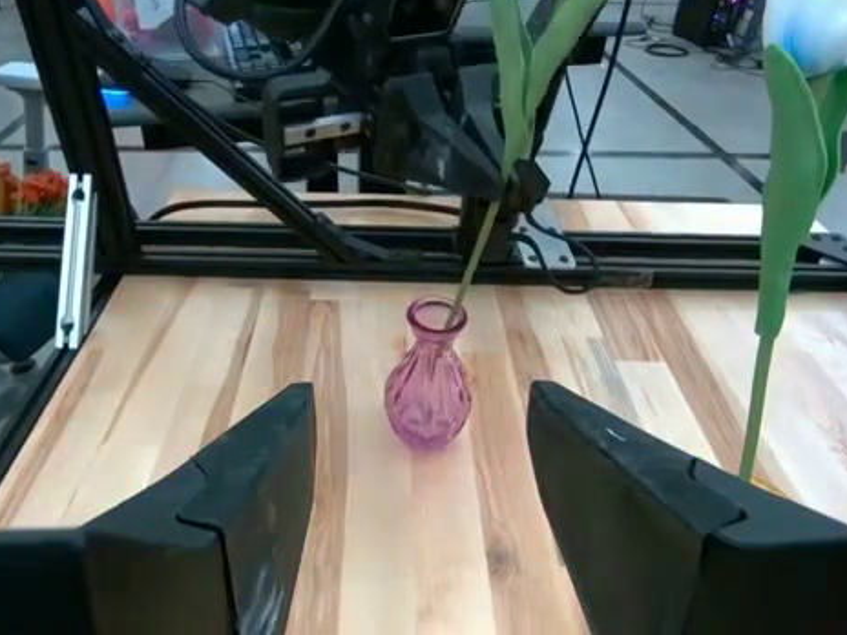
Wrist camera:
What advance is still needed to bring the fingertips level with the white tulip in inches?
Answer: 3.6 inches
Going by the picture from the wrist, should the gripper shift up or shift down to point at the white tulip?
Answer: up
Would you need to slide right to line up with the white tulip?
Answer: yes
